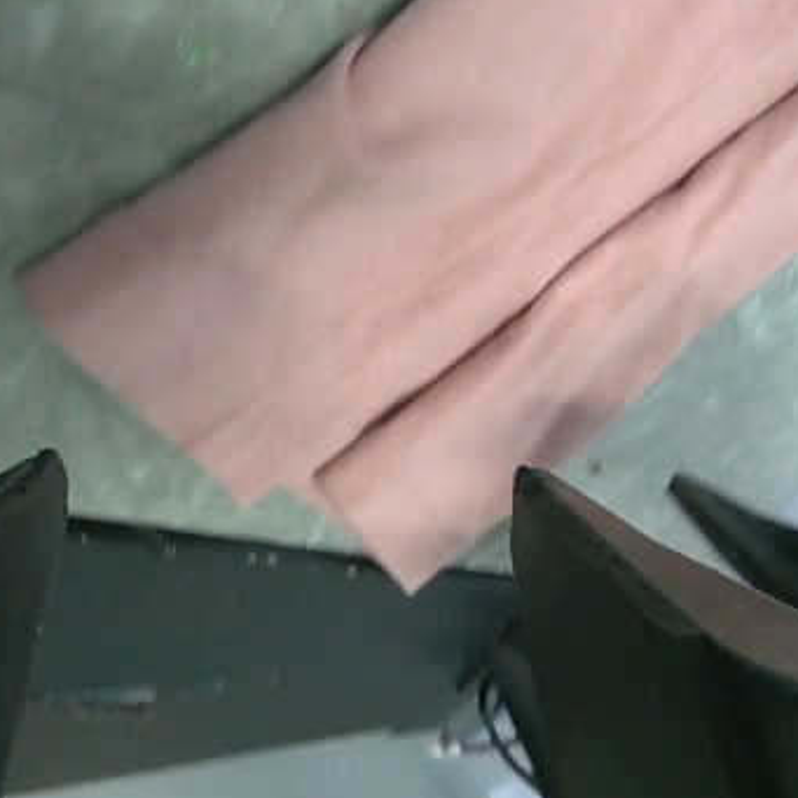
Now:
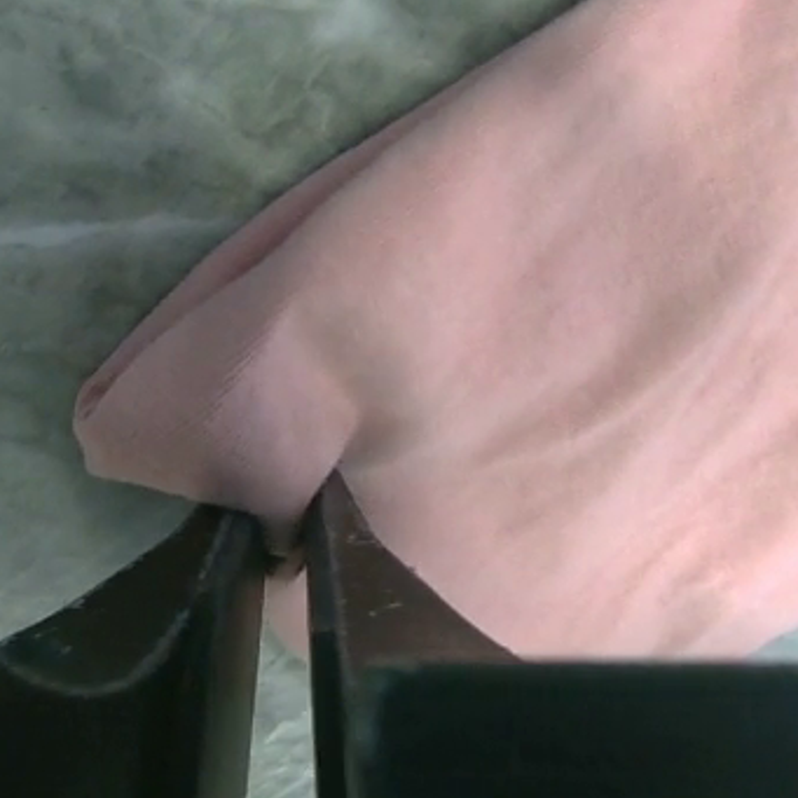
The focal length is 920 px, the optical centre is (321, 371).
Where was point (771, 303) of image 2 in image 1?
out of view
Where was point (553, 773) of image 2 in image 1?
on the gripper
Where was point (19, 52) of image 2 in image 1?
out of view
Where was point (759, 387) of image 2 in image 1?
out of view
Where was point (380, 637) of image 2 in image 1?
on the gripper
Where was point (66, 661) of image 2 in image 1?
on the gripper
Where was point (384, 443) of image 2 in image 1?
out of view
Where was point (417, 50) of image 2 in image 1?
out of view
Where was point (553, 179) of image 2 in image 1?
out of view
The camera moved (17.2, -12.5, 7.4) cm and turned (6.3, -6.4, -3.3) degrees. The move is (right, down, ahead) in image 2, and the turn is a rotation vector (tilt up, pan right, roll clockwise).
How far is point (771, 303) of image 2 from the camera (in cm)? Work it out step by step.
In image 1: out of view, so can't triangulate
Depth ≈ 16.3 cm
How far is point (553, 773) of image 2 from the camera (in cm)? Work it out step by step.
In image 1: it moves with the camera, so can't triangulate
Depth ≈ 3.1 cm
